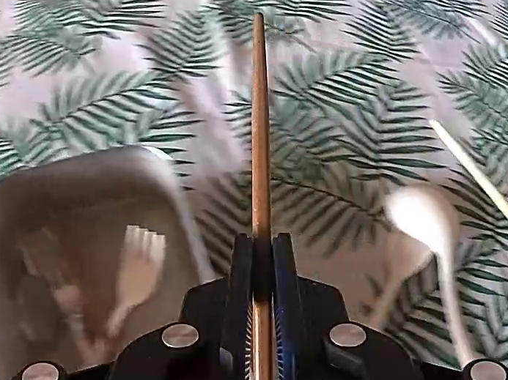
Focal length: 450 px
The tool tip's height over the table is six inches.
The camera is ten inches above the table.
